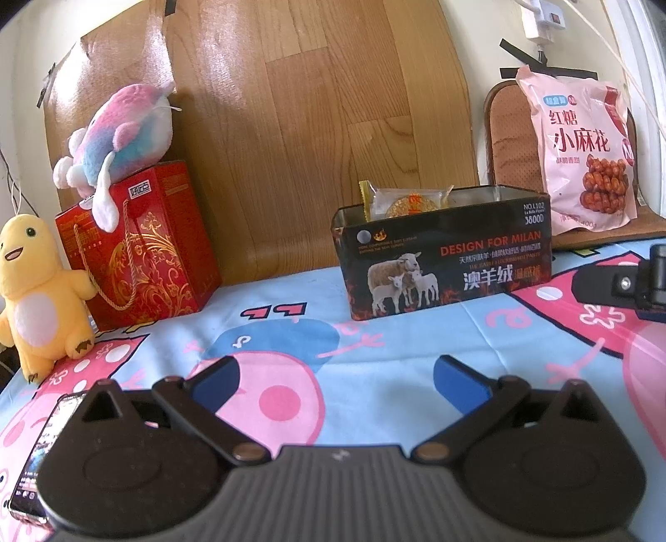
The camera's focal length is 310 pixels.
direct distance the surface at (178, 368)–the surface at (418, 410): 202 mm.
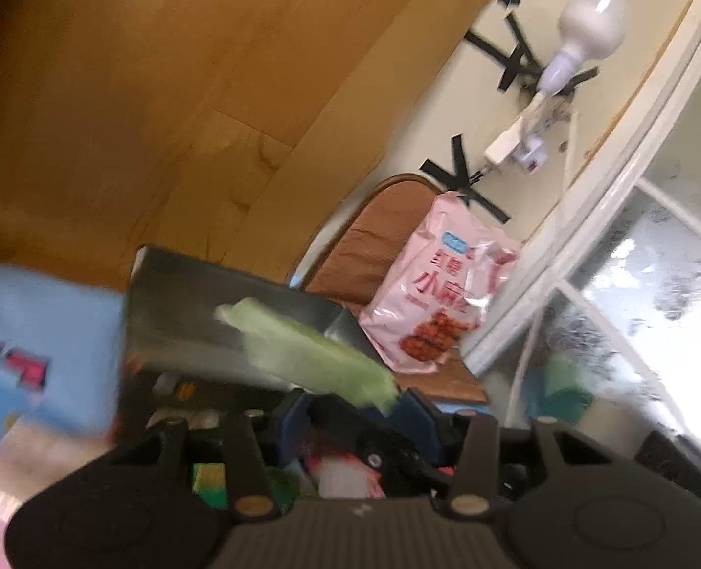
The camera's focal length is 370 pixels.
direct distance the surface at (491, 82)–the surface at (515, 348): 493 mm.
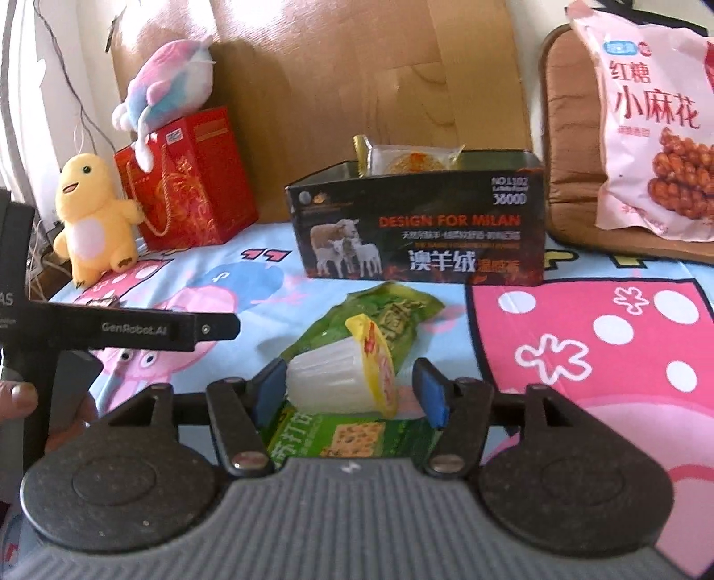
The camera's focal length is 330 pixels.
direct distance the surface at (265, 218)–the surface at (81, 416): 421 mm.
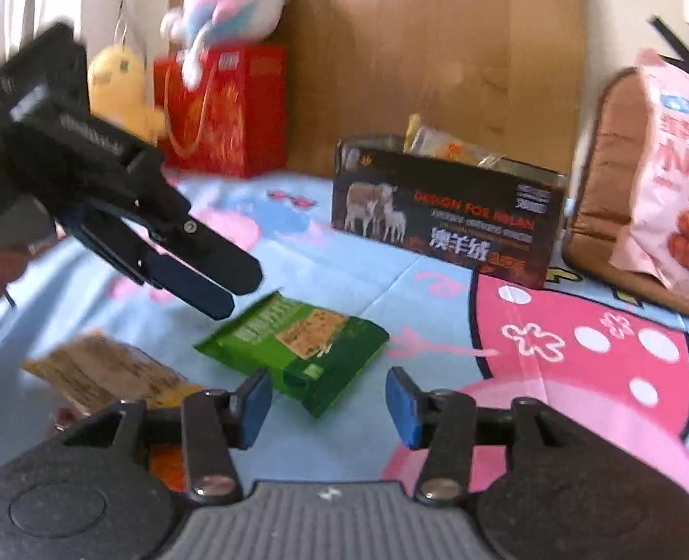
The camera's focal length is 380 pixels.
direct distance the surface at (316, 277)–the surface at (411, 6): 371 mm.
